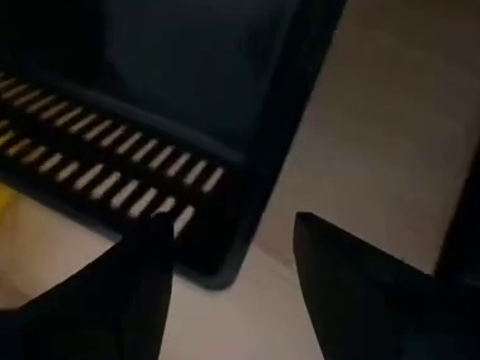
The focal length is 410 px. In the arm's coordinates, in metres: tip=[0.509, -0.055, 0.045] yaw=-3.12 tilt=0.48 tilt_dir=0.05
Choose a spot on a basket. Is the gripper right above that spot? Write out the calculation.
Basket: at (93, 56)
Going straight down, the gripper lands at: (258, 213)
Error right in the picture ≈ -0.080 m
Error up in the picture ≈ 0.039 m
Picture right, in the arm's axes = (cos(yaw), sin(yaw)) = (cos(-3.12), sin(-3.12)) = (-1.000, -0.022)
Picture up, in the arm's axes = (-sin(yaw), cos(yaw)) = (0.022, -1.000)
Move = error right * picture right + error up * picture up = -0.080 * (-1.000, -0.022) + 0.039 * (0.022, -1.000) = (0.081, -0.037) m
Goal = tip + move = (0.509, -0.055) + (0.081, -0.037) = (0.590, -0.092) m
Distance to move = sqrt(0.081^2 + (-0.037)^2) = 0.089 m
Lined up (within 0.02 m)? 0.089 >= 0.02, so no
